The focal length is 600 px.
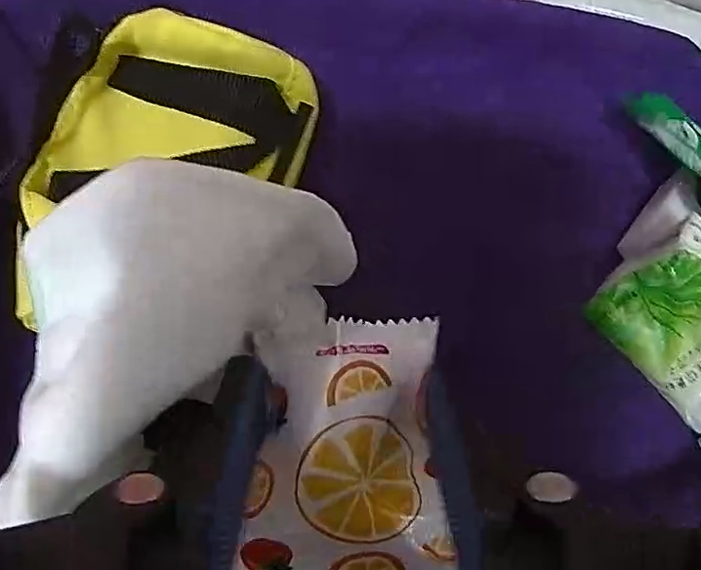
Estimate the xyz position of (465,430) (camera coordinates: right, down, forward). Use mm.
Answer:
(19, 25, 97)

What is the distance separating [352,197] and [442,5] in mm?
84

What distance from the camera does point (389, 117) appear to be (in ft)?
0.701

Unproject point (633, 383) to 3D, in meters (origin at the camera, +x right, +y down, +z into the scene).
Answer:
(0.103, 0.038, 0.201)

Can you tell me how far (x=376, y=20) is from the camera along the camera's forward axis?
201mm

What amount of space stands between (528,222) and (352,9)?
10.1cm

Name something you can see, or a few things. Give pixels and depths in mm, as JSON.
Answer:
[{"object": "pale green tissue pack", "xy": [694, 336], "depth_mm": 175}, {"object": "purple terry-cloth towel", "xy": [451, 129], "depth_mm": 221}, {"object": "white fabric glove", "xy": [157, 285], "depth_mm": 94}]

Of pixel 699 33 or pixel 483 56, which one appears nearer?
pixel 483 56

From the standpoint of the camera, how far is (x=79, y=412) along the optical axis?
0.294 feet

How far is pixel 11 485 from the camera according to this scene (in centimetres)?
9.2

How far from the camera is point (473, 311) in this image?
19.3cm

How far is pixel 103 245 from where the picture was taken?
0.305 feet

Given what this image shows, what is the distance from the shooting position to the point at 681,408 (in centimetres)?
19.2

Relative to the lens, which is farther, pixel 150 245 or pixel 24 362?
pixel 24 362

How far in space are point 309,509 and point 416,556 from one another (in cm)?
2.4

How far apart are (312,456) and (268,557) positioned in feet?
0.075

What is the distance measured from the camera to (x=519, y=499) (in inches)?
3.21

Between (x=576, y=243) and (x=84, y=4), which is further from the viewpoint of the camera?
(x=576, y=243)
